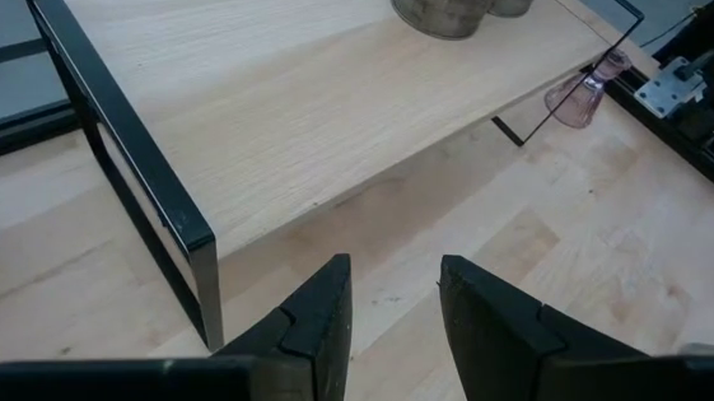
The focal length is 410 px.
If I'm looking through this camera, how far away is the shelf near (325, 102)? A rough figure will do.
about 0.25 meters
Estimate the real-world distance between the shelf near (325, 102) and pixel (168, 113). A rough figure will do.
about 0.09 meters
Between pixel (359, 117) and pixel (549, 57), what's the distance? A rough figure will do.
about 0.19 meters
